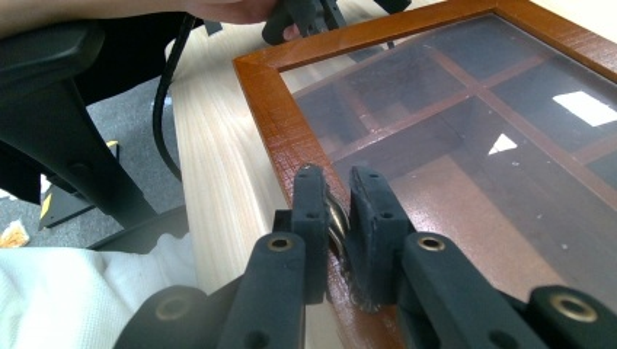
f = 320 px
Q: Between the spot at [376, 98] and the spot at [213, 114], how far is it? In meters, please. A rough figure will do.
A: 0.19 meters
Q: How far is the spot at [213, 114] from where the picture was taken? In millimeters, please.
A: 322 millimeters
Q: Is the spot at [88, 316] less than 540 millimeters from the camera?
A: yes
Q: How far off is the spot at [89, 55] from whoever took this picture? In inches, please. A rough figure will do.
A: 11 inches
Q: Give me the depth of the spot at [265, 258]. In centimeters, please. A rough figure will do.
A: 7 centimeters
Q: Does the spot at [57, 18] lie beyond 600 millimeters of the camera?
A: no
